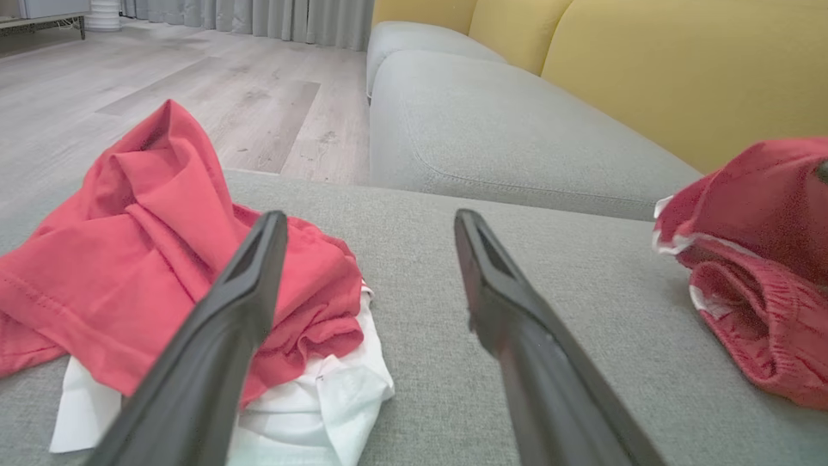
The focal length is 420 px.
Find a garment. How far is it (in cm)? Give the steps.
Location: (800, 257)
Edges: (787, 139), (787, 396)
Size in the image = 396 − 139 = 257 px
True size ≈ 14.5 cm
Depth = focal length × true size / size in the image = 420 × 14.5 / 257 = 23.7 cm
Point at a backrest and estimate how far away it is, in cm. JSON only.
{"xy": [726, 68], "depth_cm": 76.7}
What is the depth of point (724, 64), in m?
0.775
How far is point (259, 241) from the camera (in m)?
0.089
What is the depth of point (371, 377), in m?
0.185
